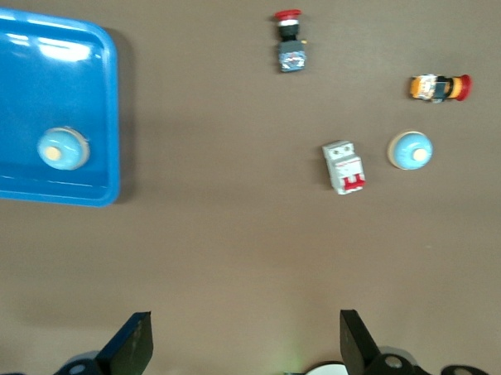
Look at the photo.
Query: For pointing straight at the tray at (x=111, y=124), is the needed shift up or down in the camera frame?
Result: Up
Query: gripper to the tray: go left or go right?
Result: Left
